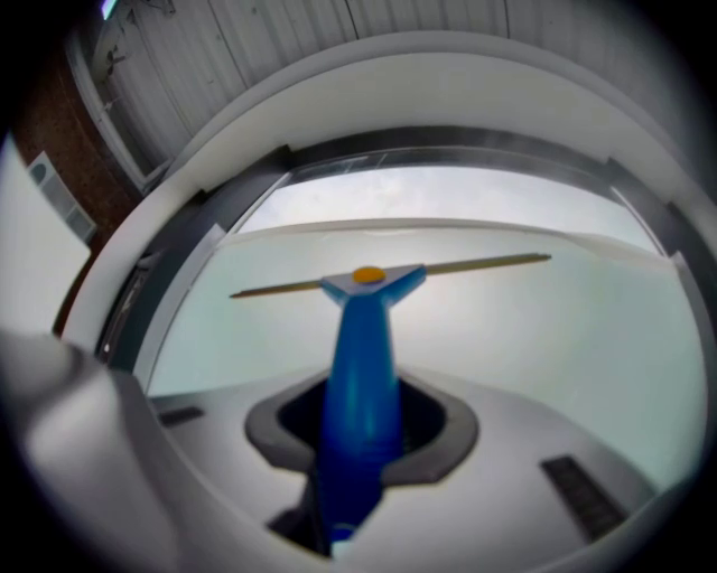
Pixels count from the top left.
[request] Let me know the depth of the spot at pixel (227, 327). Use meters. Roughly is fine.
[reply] Looks like 0.25 meters.
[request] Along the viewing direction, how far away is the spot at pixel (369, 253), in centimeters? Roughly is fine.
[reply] Depth: 26 centimeters.
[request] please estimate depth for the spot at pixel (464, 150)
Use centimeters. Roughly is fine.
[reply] 48 centimeters or so.
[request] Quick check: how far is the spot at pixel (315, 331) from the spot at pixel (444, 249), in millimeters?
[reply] About 218 millimeters apart.
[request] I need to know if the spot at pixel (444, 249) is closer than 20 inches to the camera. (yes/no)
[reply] yes
